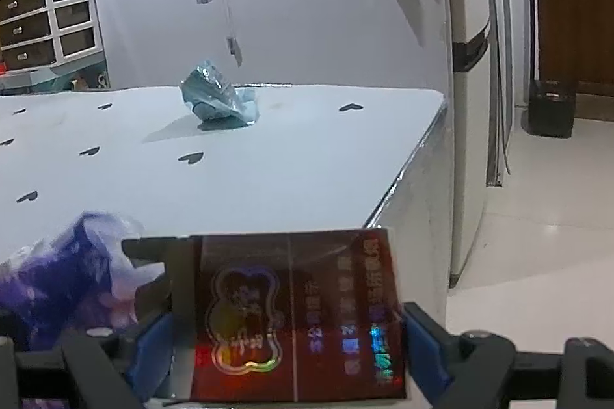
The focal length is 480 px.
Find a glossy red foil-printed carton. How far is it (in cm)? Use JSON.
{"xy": [295, 316], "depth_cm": 11.9}
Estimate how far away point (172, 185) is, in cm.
42.7
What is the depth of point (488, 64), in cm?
150.1
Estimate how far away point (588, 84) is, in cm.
265.3
